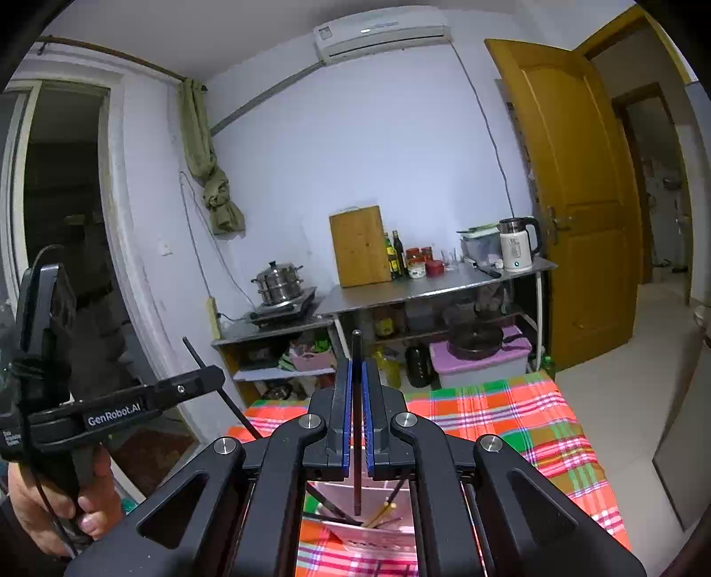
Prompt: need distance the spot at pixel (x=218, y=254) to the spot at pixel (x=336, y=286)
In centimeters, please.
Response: 77.1 centimeters

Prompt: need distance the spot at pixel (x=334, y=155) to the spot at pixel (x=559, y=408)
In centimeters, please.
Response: 159.5 centimeters

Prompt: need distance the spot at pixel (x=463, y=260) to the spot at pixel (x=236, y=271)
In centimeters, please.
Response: 143.1 centimeters

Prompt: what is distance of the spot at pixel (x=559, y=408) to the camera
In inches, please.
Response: 14.2 inches

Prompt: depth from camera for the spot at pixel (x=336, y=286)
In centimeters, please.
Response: 167.7 centimeters

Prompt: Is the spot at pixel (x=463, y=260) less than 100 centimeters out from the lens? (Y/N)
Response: N

